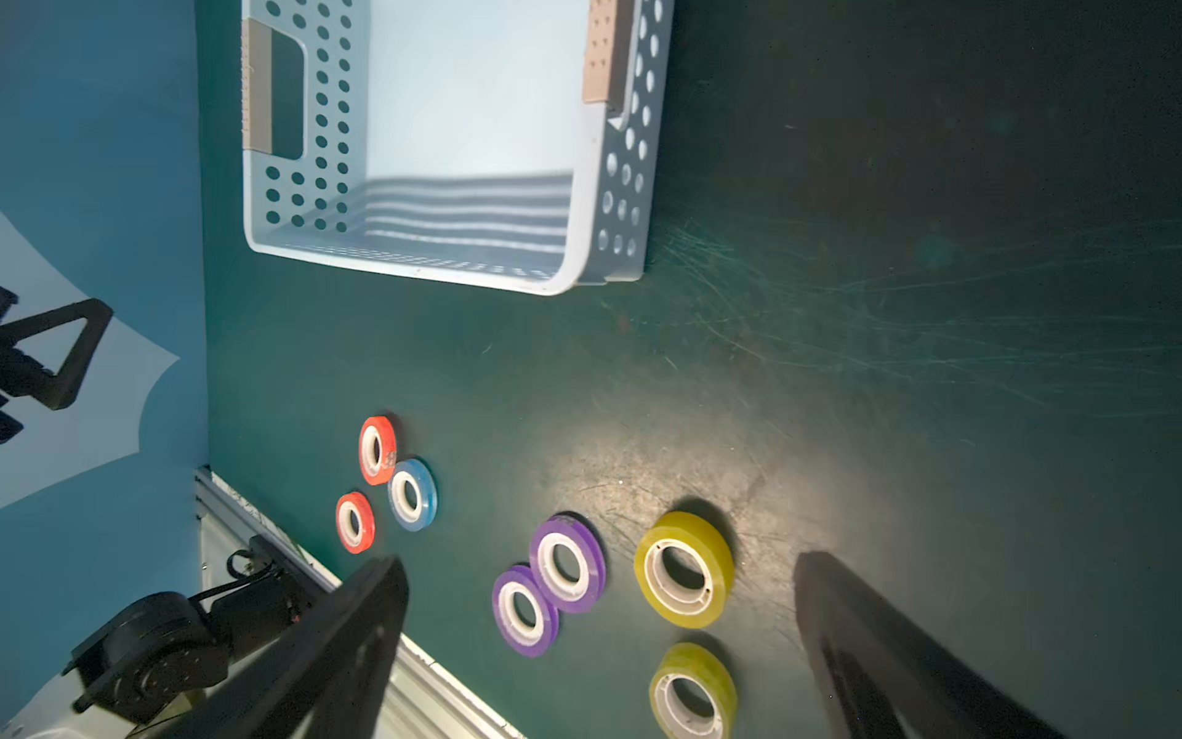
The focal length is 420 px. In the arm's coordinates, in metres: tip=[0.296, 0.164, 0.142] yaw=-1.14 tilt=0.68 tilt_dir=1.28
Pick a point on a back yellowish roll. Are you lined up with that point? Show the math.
Back yellowish roll: at (687, 606)
Spot straight below the gripper: (729, 456)
Error right in the image ≈ -0.019 m
Error up in the image ≈ -0.076 m
Image right, in the arm's axes = (cos(yaw), sin(yaw)) = (cos(-1.14), sin(-1.14)) = (0.418, -0.909)
Image up, in the arm's axes = (-sin(yaw), cos(yaw)) = (0.909, 0.418)
Move = error right × image right + error up × image up = -0.019 × (0.418, -0.909) + (-0.076) × (0.909, 0.418) = (-0.077, -0.014) m
Goal = tip + move = (0.296, 0.164) + (-0.077, -0.014) = (0.219, 0.150) m
Distance to move = √((-0.077)² + (-0.014)²) = 0.078 m
Lined up (within 0.02 m)? 0.078 ≥ 0.02, so no
